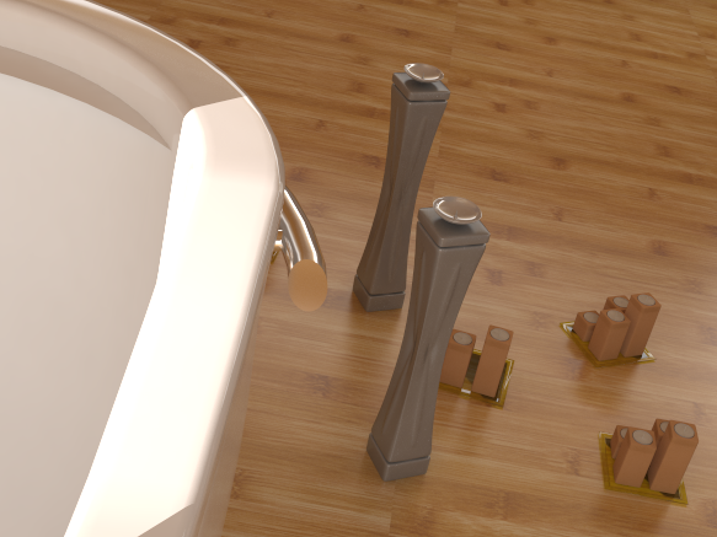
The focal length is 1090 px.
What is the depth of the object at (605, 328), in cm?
209.9
